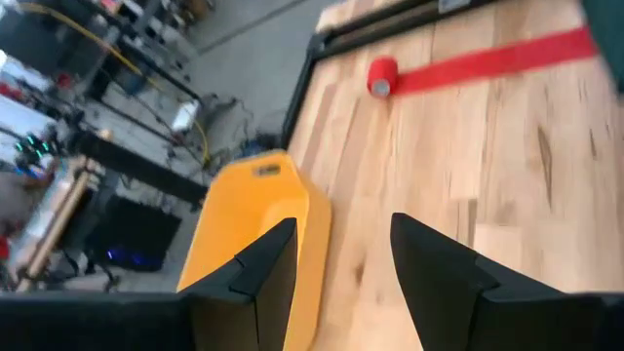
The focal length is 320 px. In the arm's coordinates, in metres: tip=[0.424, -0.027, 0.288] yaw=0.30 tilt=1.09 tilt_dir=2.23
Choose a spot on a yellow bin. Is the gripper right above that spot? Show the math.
Yellow bin: pixel (260, 194)
Going straight down, the gripper lands at: (491, 342)
Offset right in the picture ≈ -0.282 m
Offset up in the picture ≈ 0.248 m
Picture right, in the arm's axes = (cos(yaw), sin(yaw)) = (cos(0.30), sin(0.30)) = (0.955, 0.296)
Picture up, in the arm's axes = (-sin(yaw), cos(yaw)) = (-0.296, 0.955)
Move = offset right × picture right + offset up × picture up = -0.282 × (0.955, 0.296) + 0.248 × (-0.296, 0.955) = (-0.343, 0.153) m
Goal = tip + move = (0.424, -0.027) + (-0.343, 0.153) = (0.081, 0.126) m
Length of the move = √((-0.343)² + 0.153²) = 0.376 m
Lined up (within 0.02 m)? 0.376 ≥ 0.02, so no
